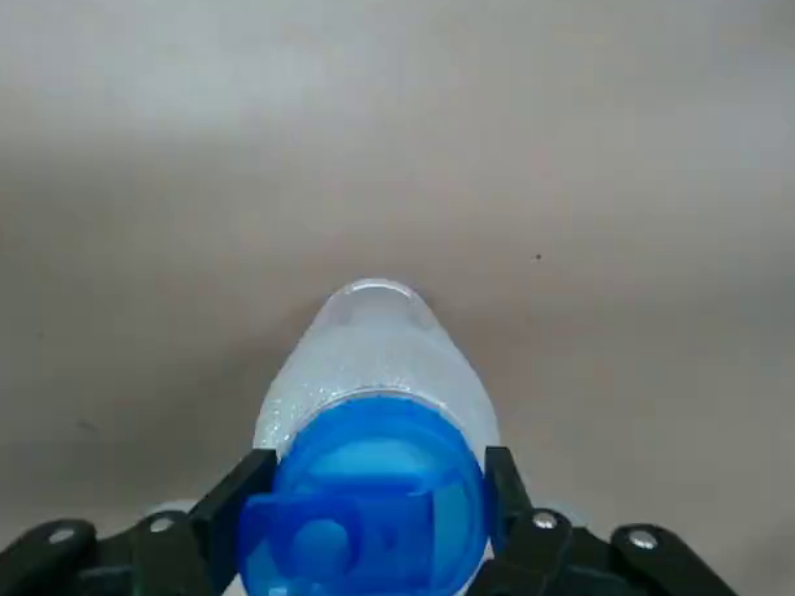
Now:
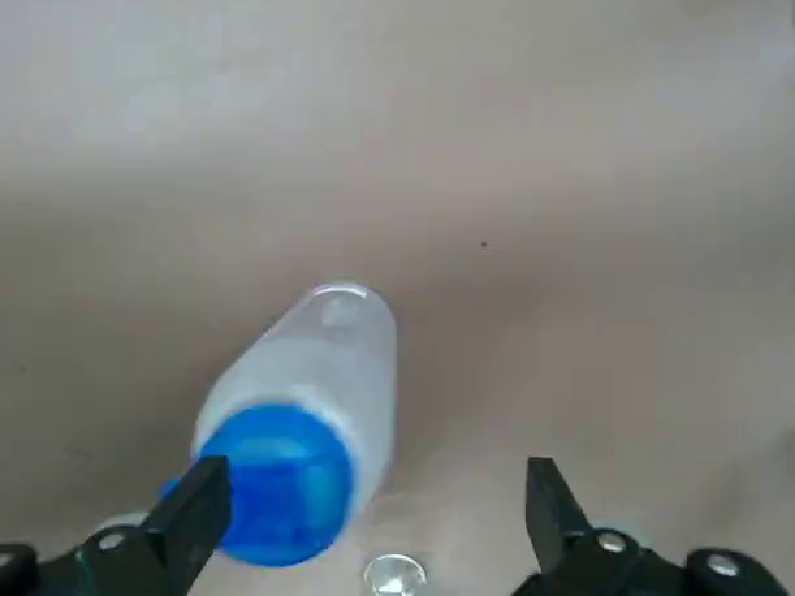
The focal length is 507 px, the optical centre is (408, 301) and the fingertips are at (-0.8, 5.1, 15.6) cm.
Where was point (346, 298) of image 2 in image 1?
[396, 294]
